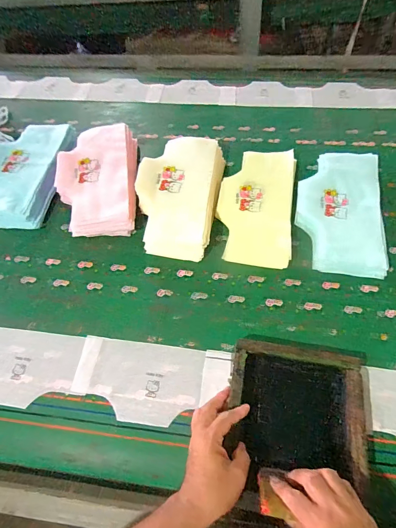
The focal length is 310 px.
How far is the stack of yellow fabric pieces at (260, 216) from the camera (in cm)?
74.6
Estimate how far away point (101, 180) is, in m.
0.749
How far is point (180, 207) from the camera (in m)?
0.712
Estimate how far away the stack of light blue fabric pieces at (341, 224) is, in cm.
72.4
